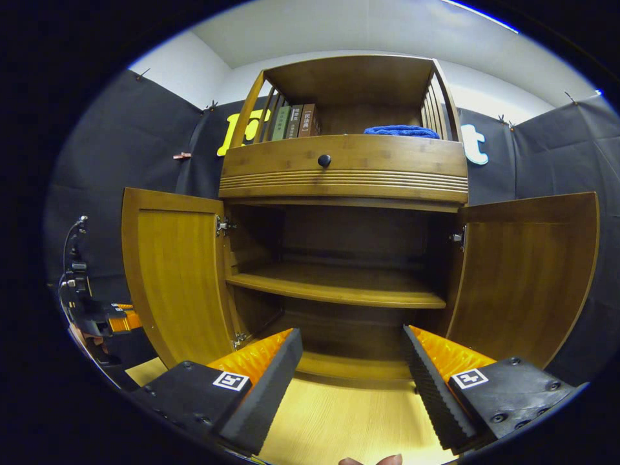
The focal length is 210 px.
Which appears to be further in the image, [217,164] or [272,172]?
[217,164]

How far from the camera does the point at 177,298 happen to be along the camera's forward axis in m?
0.312

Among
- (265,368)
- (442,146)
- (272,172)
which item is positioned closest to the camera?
(265,368)

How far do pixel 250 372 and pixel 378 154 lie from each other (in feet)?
1.078

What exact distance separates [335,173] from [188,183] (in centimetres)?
82.1

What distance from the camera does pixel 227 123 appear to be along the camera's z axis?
31.28 inches

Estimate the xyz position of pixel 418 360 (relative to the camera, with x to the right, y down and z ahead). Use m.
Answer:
(0.058, 0.084, 0.084)

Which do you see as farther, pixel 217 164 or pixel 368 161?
pixel 217 164

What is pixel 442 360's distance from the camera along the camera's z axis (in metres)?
0.073

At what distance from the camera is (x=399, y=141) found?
0.895 ft

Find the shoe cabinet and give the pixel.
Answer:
(348, 168)

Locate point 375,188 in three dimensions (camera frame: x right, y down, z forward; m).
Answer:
(0.095, -0.075, 0.288)

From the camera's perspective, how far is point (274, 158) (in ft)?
1.142

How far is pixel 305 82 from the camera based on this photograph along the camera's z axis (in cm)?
49.4

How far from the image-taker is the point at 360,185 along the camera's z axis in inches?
11.67

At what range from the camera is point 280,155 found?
1.125ft

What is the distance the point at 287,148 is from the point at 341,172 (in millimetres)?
114

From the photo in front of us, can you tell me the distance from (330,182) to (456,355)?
29.5 cm
